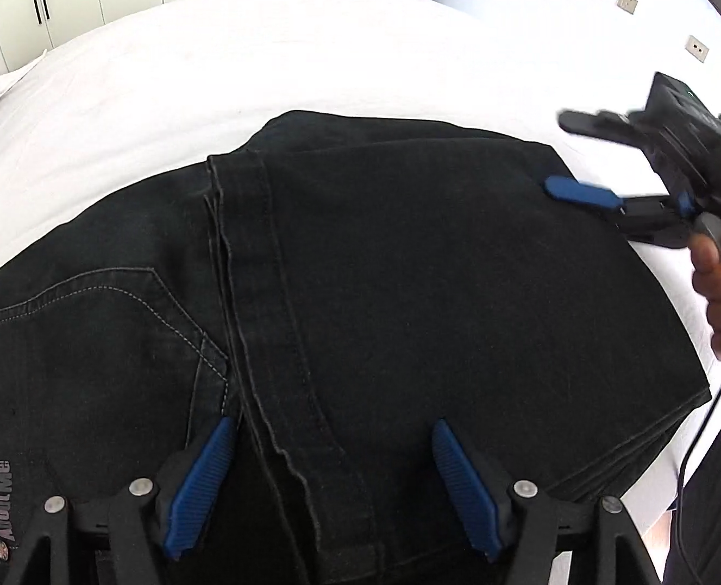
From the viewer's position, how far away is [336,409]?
0.371ft

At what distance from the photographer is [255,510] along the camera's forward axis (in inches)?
3.76

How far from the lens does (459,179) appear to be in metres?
0.178

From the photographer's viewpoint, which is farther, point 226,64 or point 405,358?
point 226,64

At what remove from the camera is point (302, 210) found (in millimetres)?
151

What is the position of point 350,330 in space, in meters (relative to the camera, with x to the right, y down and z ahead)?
(-0.004, 0.014, 0.129)

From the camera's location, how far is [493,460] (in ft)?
0.272

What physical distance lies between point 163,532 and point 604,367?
19.7 cm

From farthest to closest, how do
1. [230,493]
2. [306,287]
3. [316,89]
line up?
1. [316,89]
2. [306,287]
3. [230,493]

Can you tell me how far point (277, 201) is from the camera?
150mm

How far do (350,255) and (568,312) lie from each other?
11.6 cm

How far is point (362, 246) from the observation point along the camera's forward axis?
0.486 ft

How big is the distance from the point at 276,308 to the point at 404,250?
6.2 cm

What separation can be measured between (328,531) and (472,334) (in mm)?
95

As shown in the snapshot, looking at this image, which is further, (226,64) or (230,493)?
(226,64)

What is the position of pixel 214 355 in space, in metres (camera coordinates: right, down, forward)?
(-0.058, 0.025, 0.123)

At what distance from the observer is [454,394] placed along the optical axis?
0.123 m

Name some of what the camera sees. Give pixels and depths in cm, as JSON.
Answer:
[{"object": "white bed", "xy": [235, 67], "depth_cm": 28.8}]
